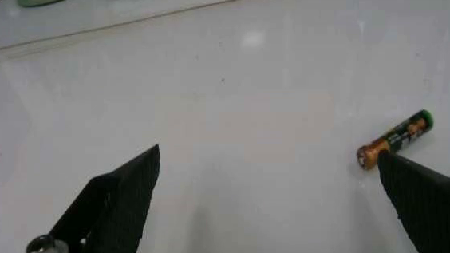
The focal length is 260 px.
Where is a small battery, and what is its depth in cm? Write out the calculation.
Position in the image: (394, 140)
Opposite edges: (358, 162), (431, 117)
Span in pixels = sqrt((431 - 358)**2 + (162 - 117)**2) = 86 px
Real span ~ 4.2 cm
Depth = focal length * real span / span in pixels = 260 * 4.2 / 86 = 12.7 cm
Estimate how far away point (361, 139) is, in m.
0.143
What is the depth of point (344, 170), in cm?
13.3
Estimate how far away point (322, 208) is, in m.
0.123
